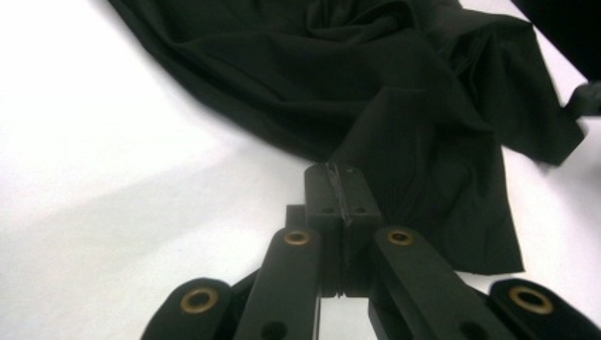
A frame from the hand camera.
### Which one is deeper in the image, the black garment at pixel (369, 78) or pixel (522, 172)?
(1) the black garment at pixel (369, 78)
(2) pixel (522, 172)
2

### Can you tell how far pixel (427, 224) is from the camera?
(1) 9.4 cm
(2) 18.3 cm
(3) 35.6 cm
2

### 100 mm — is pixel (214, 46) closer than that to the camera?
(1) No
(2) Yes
1

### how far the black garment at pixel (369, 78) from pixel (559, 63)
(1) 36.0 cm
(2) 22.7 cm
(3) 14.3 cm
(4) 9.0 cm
1

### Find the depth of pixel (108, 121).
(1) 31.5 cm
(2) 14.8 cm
2

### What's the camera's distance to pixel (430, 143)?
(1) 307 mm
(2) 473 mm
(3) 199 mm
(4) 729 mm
3

